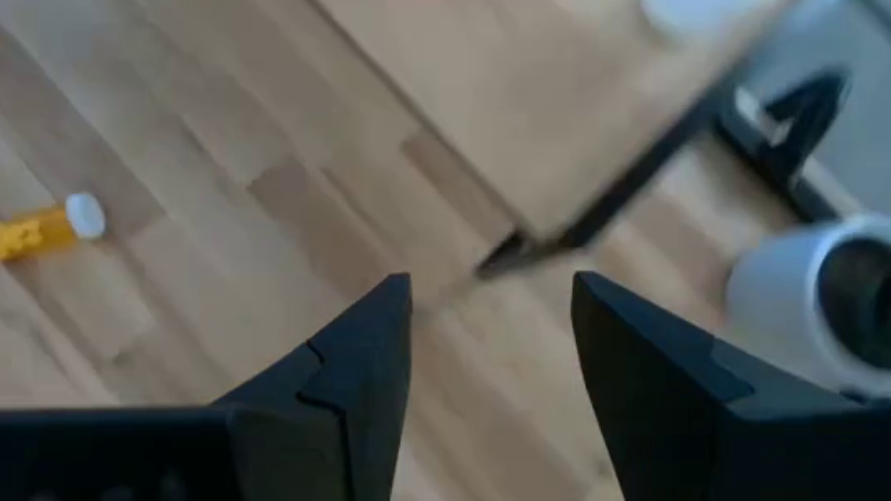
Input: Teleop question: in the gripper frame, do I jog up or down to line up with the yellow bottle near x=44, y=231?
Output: Down.
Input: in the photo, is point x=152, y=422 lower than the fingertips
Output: Yes.
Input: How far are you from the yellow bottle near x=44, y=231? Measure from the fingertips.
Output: About 12.7 in.
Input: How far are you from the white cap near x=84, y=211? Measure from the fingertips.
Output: About 11.9 in.
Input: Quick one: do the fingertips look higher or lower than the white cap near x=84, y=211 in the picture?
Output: Lower.
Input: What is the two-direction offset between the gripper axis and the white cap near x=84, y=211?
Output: Left by 8.8 in; down by 2.3 in.
